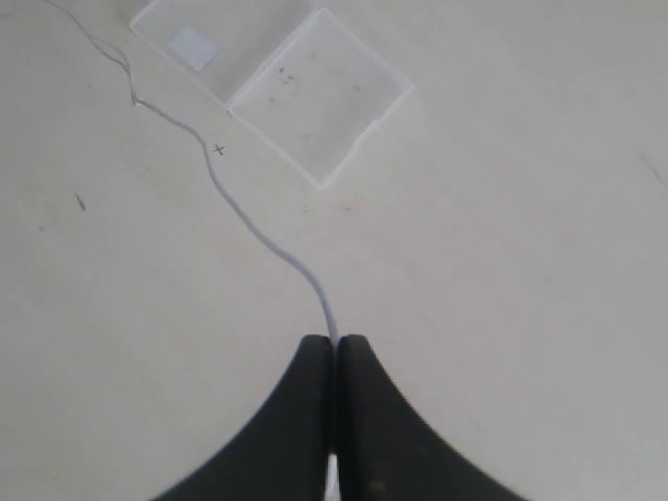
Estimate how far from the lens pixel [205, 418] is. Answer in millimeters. It's about 371mm away.
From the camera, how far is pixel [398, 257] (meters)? The camera is 0.394m from pixel [398, 257].
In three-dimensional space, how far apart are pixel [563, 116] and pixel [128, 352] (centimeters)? 38.0cm or so.
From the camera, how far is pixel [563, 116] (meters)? Looks like 0.418m.
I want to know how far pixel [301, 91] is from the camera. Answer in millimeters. Depth: 400mm.
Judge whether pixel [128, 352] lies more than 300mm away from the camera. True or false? true
